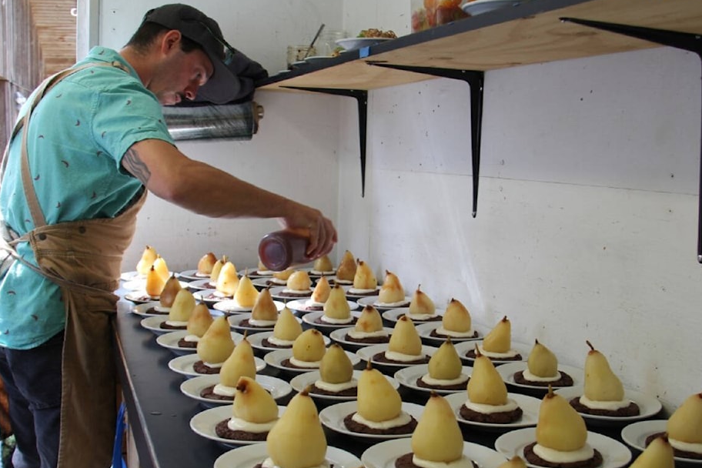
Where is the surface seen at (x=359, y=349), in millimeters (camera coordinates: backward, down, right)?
(-1828, 279, 20)

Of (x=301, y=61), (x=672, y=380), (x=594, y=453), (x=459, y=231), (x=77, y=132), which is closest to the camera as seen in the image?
(x=594, y=453)

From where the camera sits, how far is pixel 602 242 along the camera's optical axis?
160 cm

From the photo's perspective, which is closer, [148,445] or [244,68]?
[148,445]

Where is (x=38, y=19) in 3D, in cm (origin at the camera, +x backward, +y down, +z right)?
(-825, -233, -340)

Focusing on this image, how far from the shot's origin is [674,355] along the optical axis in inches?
56.1

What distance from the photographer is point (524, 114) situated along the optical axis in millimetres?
1865

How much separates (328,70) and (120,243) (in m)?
0.75

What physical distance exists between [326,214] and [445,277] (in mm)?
968

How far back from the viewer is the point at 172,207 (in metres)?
2.96

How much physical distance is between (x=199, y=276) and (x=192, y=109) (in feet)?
2.10

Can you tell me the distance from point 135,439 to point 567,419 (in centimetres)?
81

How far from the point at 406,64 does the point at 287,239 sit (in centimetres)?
61

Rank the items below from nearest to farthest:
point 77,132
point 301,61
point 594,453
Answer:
point 594,453
point 77,132
point 301,61

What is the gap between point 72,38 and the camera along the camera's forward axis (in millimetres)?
8374

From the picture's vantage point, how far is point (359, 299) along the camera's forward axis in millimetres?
2356

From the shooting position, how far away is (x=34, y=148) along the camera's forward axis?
1.76 meters

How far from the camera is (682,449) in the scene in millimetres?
1194

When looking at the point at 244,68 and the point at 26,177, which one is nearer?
the point at 26,177

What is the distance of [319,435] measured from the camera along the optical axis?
114 centimetres

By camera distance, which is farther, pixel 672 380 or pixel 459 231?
pixel 459 231

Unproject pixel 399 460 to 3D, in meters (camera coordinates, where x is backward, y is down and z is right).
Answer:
(-1.17, 0.35, 0.07)

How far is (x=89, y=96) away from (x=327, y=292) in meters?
0.93
